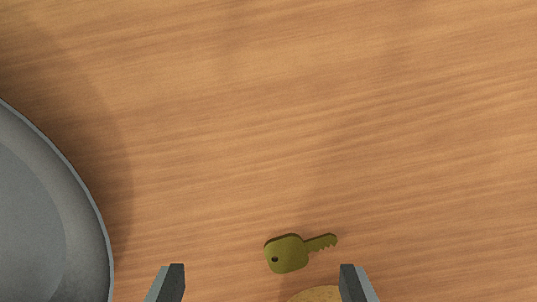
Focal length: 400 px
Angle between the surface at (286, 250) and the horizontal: 0°
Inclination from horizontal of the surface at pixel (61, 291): 24°
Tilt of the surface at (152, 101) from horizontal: 0°
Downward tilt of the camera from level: 68°
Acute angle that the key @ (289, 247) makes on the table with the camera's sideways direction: 19°
